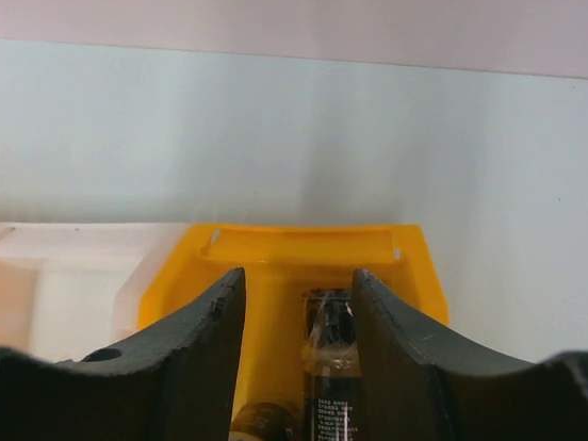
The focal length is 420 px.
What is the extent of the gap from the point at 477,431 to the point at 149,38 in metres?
0.282

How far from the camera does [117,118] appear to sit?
10.70 inches

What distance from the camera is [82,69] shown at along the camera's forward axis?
0.924 ft

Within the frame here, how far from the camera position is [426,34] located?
0.769 ft

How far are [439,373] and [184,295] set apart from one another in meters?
0.148

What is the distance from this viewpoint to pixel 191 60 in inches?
10.70

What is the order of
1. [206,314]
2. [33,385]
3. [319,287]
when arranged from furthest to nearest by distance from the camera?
[319,287], [206,314], [33,385]

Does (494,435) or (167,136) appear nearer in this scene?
(494,435)

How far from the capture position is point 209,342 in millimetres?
94

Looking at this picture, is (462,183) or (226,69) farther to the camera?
(226,69)

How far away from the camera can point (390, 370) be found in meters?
0.085

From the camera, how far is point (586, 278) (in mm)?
217

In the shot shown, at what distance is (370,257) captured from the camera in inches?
7.57

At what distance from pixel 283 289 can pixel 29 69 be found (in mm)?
232

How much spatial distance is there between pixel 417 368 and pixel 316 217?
0.179 meters

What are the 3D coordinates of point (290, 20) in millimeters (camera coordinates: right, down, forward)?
(-2, -114, 240)

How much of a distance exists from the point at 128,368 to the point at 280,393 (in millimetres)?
172

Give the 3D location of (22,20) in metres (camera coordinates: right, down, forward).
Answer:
(-0.172, -0.126, 0.267)

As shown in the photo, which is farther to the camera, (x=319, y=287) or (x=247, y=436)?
(x=319, y=287)

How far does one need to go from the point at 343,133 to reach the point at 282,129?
3.7 cm

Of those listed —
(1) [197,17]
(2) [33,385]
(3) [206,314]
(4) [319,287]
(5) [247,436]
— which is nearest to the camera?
(2) [33,385]

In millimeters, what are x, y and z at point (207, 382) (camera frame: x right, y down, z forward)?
(-19, 36, 92)

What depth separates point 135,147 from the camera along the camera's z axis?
0.266 metres
